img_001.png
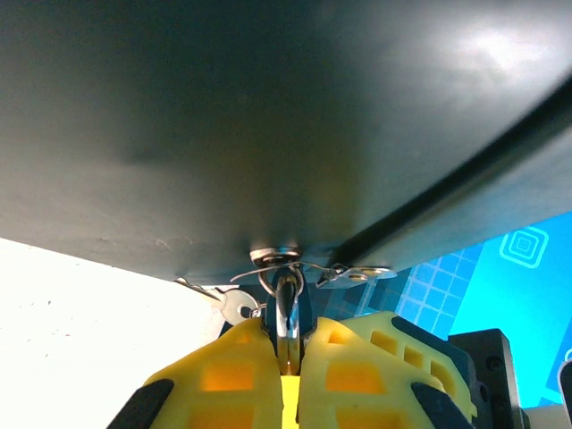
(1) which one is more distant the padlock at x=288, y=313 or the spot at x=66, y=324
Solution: The spot at x=66, y=324.
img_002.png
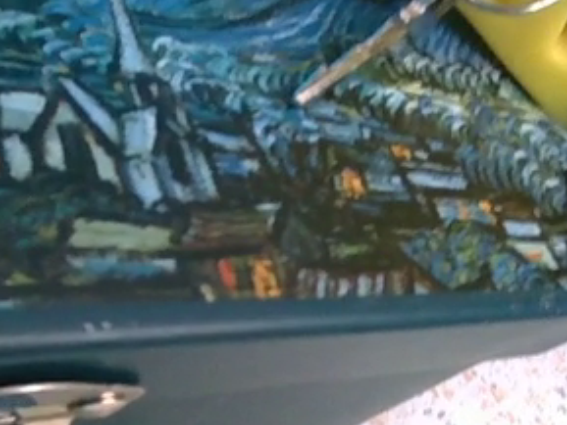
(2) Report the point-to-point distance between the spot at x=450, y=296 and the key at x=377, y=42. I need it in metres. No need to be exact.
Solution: 0.03m.
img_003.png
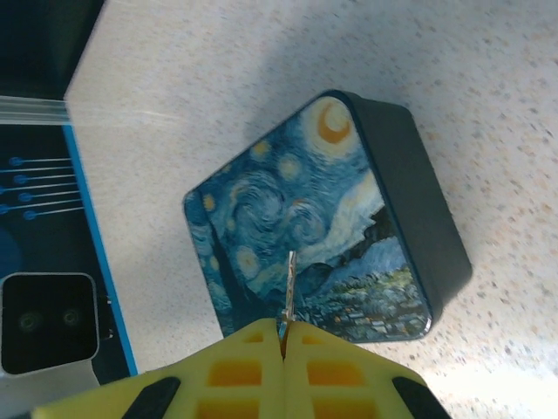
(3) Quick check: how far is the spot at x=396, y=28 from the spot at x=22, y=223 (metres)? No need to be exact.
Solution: 0.72m.
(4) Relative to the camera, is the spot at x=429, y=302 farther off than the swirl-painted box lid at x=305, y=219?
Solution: No.
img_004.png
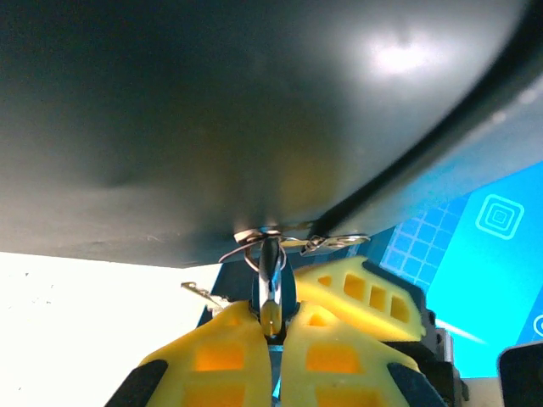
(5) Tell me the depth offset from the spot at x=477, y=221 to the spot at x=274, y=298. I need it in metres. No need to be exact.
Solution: -0.58m.
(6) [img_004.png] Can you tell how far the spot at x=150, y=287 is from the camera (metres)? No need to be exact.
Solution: 0.32m.
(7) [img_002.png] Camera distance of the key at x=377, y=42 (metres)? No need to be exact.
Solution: 0.09m.
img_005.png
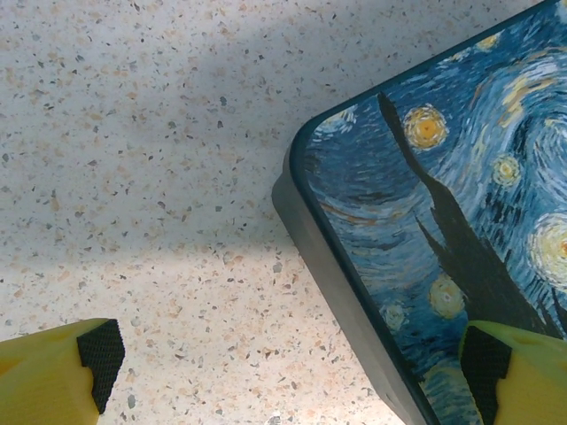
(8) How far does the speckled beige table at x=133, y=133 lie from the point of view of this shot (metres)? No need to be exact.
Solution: 0.16m.
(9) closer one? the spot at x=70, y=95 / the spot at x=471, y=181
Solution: The spot at x=471, y=181.
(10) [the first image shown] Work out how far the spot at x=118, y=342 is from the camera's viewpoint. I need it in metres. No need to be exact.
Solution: 0.23m.
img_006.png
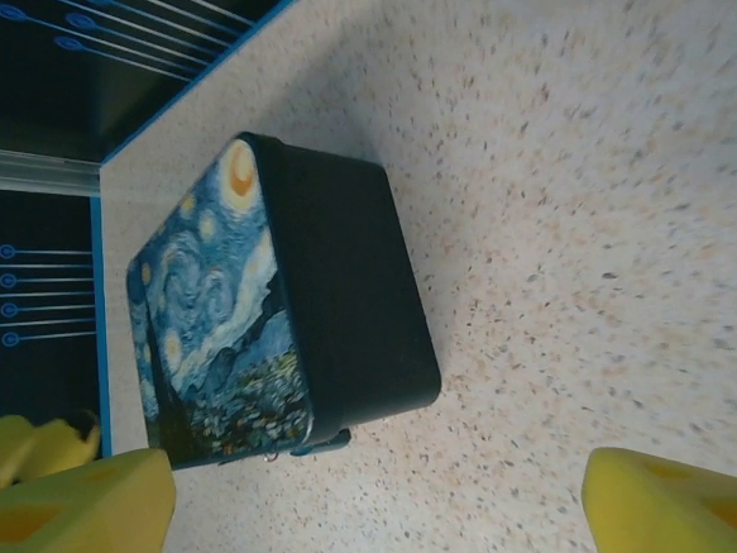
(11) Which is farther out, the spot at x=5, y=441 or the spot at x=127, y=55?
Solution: The spot at x=127, y=55.
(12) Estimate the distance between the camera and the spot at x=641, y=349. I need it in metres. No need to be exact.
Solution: 0.16m.
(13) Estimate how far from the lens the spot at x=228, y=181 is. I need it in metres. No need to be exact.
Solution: 0.21m.
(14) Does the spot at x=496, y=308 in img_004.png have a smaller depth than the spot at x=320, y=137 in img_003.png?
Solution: No.
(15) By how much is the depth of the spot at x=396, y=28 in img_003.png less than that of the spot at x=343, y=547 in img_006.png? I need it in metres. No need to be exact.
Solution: 0.06m.
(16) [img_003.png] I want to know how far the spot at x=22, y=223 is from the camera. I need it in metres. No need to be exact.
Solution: 0.64m.
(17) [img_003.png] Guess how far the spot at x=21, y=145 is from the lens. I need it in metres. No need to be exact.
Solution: 0.67m.
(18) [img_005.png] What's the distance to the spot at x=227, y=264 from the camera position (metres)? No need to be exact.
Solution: 0.16m.
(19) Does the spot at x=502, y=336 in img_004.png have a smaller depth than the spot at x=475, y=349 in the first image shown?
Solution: No.
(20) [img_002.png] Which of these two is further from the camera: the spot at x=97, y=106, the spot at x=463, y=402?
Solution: The spot at x=463, y=402.
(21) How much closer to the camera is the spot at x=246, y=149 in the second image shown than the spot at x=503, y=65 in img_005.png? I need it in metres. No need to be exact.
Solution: 0.03m.
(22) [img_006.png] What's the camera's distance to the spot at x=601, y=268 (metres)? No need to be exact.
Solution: 0.17m.
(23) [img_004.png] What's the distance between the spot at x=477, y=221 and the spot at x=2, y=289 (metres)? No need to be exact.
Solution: 0.74m.
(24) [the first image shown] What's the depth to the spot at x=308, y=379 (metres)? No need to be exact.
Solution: 0.06m.
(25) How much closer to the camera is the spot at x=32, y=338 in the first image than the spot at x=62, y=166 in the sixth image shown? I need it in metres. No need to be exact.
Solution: 0.49m.
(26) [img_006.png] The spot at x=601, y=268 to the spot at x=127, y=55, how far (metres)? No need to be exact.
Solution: 0.40m.
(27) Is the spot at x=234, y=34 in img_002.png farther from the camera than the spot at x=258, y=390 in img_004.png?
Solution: Yes.
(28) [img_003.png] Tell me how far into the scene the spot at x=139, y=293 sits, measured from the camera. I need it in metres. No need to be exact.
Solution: 0.56m.
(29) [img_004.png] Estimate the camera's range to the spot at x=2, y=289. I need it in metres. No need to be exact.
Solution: 0.14m.
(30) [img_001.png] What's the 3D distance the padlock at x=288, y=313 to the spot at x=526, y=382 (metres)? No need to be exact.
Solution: 0.78m.
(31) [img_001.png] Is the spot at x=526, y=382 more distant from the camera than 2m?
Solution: No.
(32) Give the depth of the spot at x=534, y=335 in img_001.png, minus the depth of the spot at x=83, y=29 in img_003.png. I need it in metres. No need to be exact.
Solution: 0.10m.
